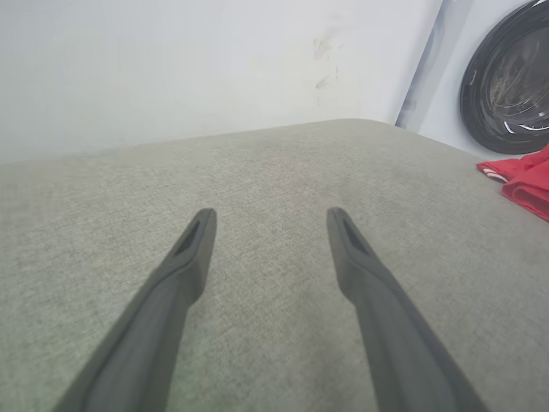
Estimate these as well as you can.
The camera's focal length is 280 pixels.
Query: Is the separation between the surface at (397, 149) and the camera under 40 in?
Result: Yes
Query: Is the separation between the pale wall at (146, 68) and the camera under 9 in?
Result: No
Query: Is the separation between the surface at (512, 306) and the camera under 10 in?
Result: Yes
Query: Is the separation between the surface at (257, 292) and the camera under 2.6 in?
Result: No
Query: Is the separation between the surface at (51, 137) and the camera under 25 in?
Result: Yes
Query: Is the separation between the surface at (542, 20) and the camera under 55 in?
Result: Yes
